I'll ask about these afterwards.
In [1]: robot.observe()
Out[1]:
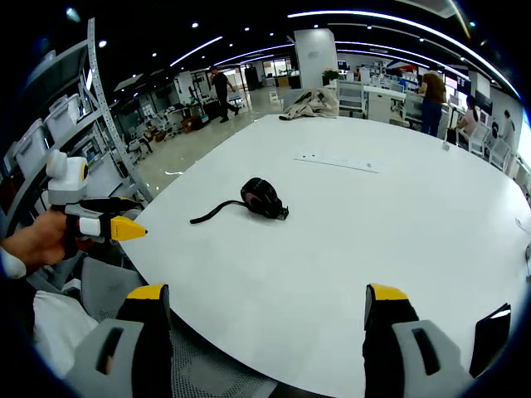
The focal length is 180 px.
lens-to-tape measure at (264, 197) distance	38 cm
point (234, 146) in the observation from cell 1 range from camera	79 cm
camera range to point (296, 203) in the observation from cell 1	44 cm
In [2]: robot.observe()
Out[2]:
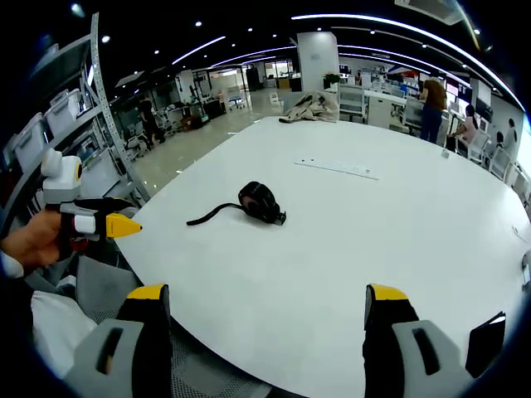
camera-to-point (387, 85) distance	322 cm
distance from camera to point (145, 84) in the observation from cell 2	370 cm
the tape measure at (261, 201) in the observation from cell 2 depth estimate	38 cm
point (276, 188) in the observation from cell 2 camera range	51 cm
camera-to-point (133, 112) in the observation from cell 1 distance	382 cm
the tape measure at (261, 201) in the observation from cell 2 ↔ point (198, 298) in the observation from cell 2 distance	24 cm
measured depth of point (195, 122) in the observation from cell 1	414 cm
